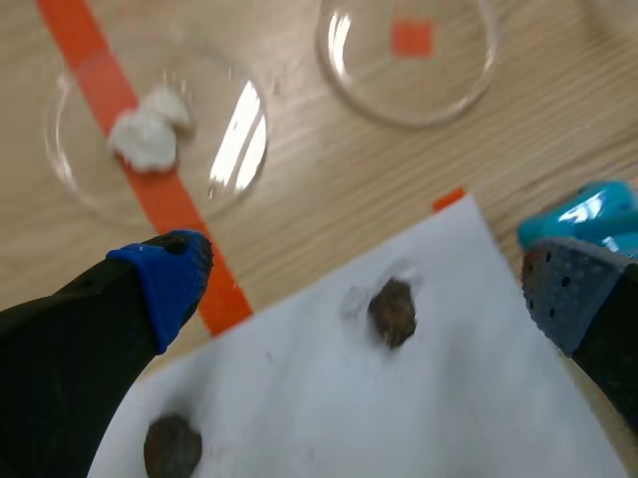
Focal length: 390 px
How far does the camera sit from the white paper at (419, 418)?
By my estimate, the white paper at (419, 418) is 17.3 centimetres from the camera.
Going by depth from the camera, is the surface at (351, 55) the nearer one relative to the surface at (534, 274)?
no
The orange tape at (85, 55) is how far from the camera?
The depth of the orange tape at (85, 55) is 17.5 centimetres.
I'm trying to figure out how much farther back the surface at (507, 47) is than the surface at (303, 339). Any idea?
The surface at (507, 47) is more remote from the camera than the surface at (303, 339) by 3.6 centimetres.
Give me the depth of the surface at (258, 407).
The camera is separated from the surface at (258, 407) by 16.4 centimetres.
How far does the surface at (110, 444) lie from the point of view of this shot?
The surface at (110, 444) is at a depth of 15.4 centimetres.
Estimate depth: the surface at (272, 146).
The camera sees the surface at (272, 146) at a depth of 18.1 centimetres.
